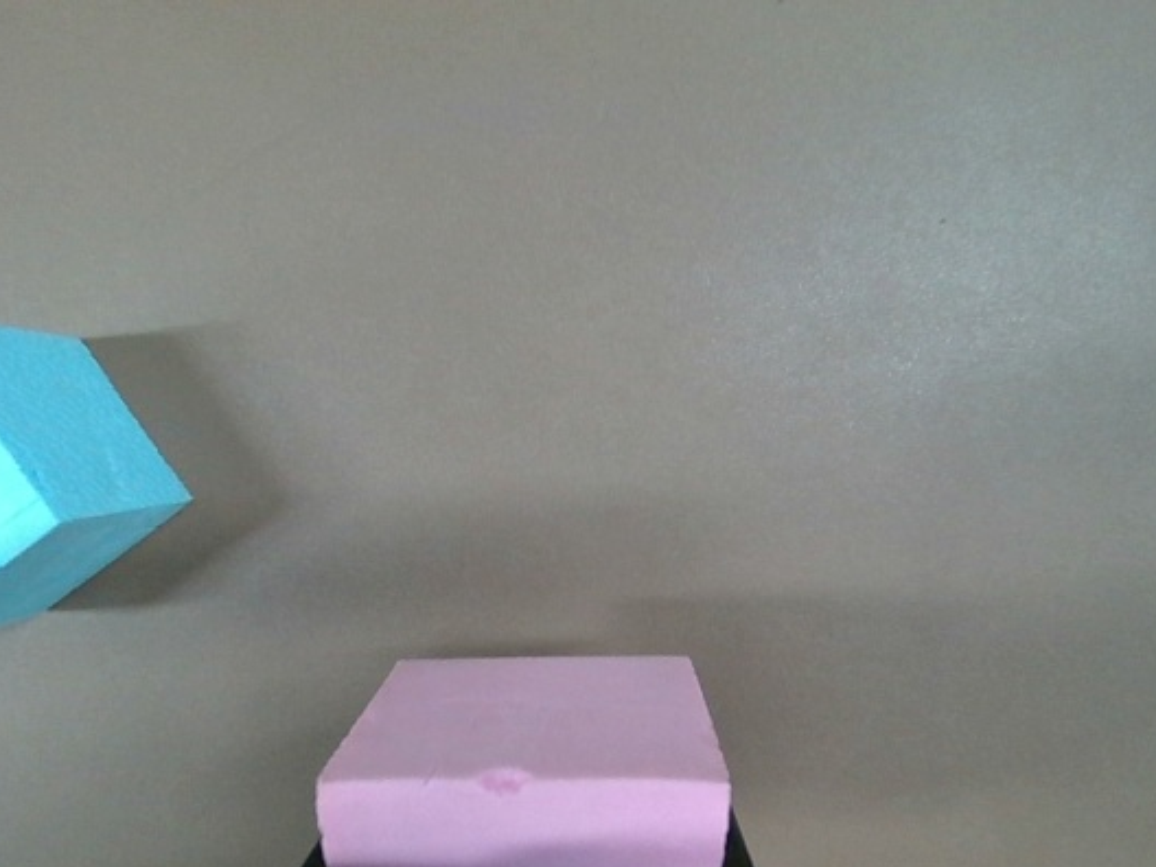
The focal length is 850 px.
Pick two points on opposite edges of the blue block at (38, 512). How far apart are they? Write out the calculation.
True size ≈ 8.0 cm
Edge pixels: (38, 333), (38, 611)
Apparent size = 611 - 333 = 278 px
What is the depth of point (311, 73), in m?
0.23
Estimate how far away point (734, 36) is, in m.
0.23
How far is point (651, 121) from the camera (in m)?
0.23
